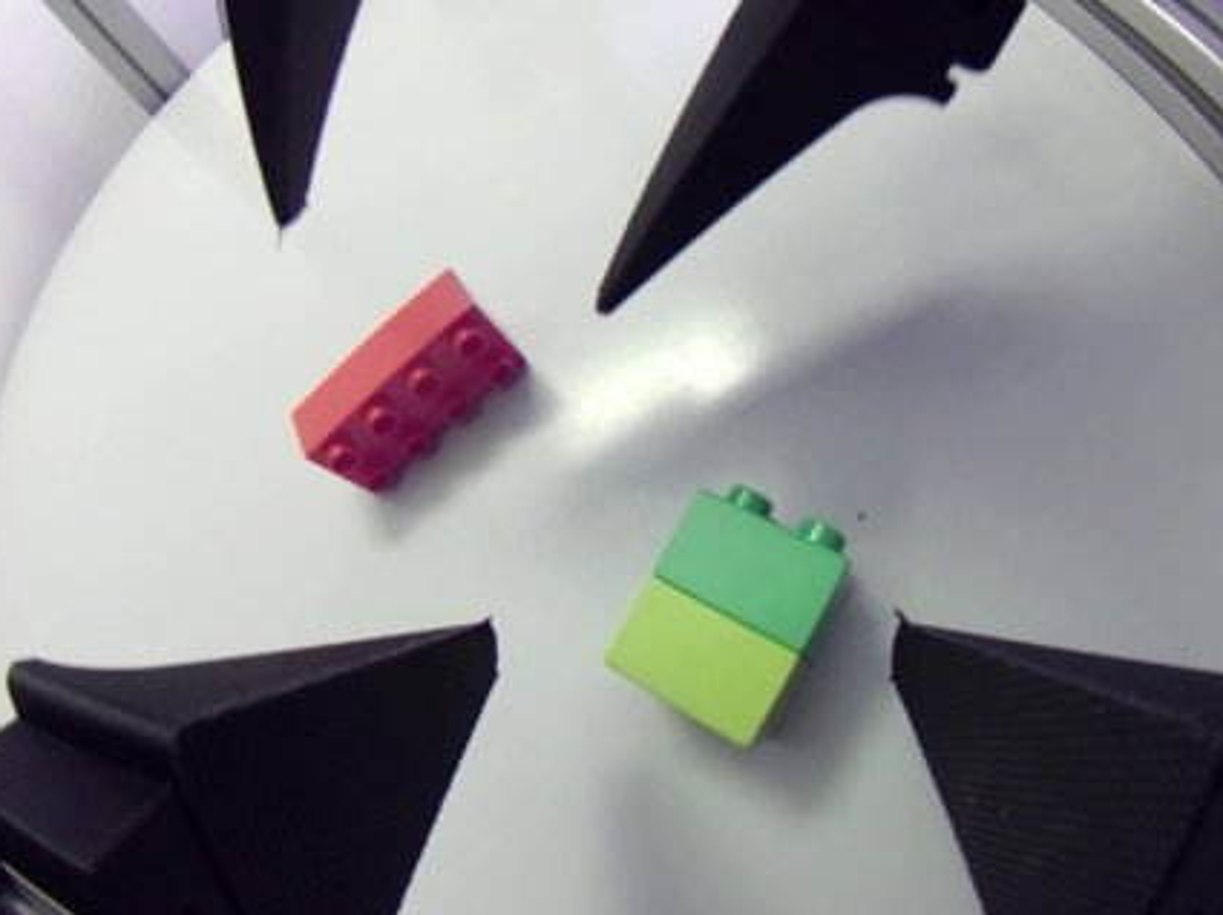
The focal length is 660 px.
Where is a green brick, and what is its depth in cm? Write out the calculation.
Pixel: (692, 657)
Edges: (625, 618), (775, 704)
Size in pixels = √((775 - 625)² + (704 - 618)²) = 173 px
Physical size ≈ 3.1 cm
Distance = focal length × physical size / size in pixels = 660 × 3.1 / 173 = 11.8 cm
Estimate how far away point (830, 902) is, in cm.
11.6
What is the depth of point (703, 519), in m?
0.120
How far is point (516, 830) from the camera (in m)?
0.137
